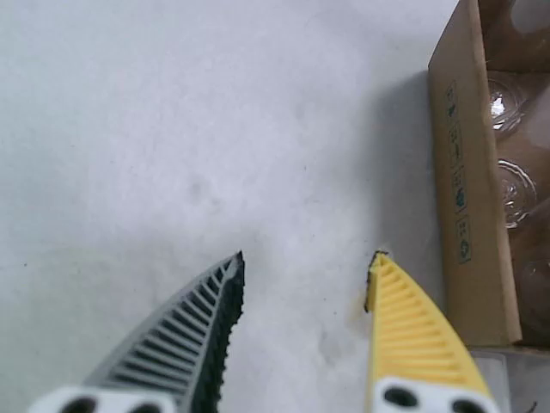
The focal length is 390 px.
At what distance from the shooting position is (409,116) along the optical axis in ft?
0.71

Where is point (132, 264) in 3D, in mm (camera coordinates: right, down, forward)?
(-70, 28, 191)

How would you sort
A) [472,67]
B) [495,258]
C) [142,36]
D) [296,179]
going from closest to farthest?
1. [495,258]
2. [472,67]
3. [296,179]
4. [142,36]

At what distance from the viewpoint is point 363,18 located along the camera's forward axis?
9.61 inches

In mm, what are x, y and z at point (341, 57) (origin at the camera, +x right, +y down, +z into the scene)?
(39, -90, 234)

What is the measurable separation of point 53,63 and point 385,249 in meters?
0.23

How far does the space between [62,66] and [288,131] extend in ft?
0.48

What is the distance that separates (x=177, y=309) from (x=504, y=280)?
0.349ft

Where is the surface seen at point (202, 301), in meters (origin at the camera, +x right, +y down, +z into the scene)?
(-0.019, 0.024, 0.099)

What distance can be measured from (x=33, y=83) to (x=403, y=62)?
0.22 m

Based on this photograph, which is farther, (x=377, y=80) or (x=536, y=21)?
(x=377, y=80)

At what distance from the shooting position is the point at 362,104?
221 mm

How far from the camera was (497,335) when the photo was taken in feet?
0.43

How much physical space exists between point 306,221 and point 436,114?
3.53 inches

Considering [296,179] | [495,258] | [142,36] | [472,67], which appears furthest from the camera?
[142,36]

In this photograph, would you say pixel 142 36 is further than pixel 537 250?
Yes

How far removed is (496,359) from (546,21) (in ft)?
0.51

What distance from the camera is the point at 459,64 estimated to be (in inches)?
6.96

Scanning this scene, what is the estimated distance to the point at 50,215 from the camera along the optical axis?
0.662 feet

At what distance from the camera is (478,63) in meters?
0.16

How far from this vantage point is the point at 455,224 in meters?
0.17

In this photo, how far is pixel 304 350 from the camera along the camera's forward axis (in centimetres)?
17.3

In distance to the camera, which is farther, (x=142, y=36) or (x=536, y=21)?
(x=142, y=36)
